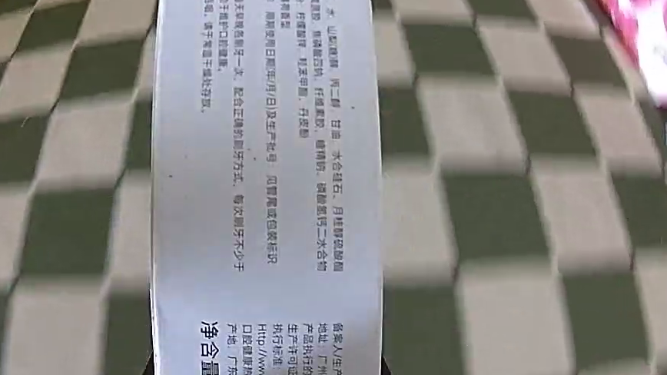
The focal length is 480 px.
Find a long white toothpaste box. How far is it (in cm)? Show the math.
Position in the image: (266, 210)
Edge pixels: (152, 311), (382, 311)
Size in pixels = 382 - 152 = 230 px
Actual size ≈ 4.8 cm
Depth = focal length · actual size / size in pixels = 480 · 4.8 / 230 = 10.0 cm
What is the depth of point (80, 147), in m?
0.338
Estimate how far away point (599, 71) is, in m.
0.335
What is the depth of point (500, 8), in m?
0.370
